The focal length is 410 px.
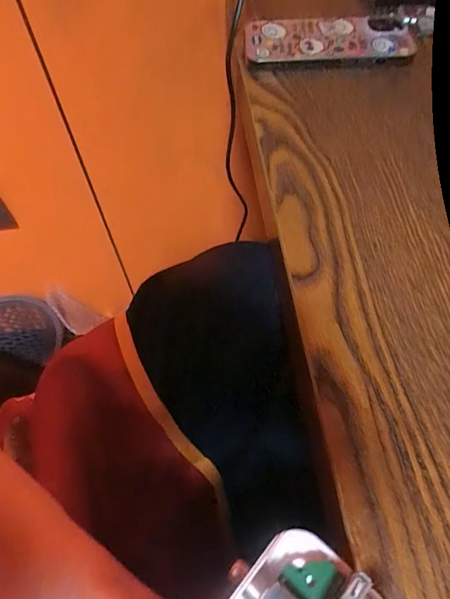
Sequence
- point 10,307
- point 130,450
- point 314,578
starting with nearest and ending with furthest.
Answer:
point 314,578 < point 130,450 < point 10,307

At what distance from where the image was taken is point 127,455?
0.963 feet

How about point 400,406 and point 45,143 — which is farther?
point 45,143

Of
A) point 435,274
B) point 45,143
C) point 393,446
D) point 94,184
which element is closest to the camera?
point 393,446

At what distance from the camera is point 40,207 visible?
743 millimetres

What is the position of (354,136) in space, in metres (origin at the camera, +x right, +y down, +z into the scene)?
(0.092, -0.115, 0.291)

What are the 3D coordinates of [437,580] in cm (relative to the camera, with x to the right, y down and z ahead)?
(8.0, 10.6, 15.5)

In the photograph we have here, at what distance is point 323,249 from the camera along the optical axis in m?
0.240

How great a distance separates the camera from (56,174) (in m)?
0.665

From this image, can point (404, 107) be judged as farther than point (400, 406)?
Yes

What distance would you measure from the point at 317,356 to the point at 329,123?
0.603 feet

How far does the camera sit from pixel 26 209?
2.433 ft

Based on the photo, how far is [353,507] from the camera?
6.65 inches

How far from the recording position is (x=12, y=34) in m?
0.345

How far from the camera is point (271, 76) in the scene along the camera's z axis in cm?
32.4

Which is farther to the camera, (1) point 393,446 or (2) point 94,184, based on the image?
(2) point 94,184

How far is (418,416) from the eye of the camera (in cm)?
18.6

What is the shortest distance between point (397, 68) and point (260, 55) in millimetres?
106

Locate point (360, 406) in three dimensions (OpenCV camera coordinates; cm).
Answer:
(6.2, 4.9, 18.9)

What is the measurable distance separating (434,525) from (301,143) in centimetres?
23.5

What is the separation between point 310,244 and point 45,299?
30.39 inches

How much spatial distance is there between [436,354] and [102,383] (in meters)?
0.211

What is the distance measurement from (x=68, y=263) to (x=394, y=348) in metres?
0.812
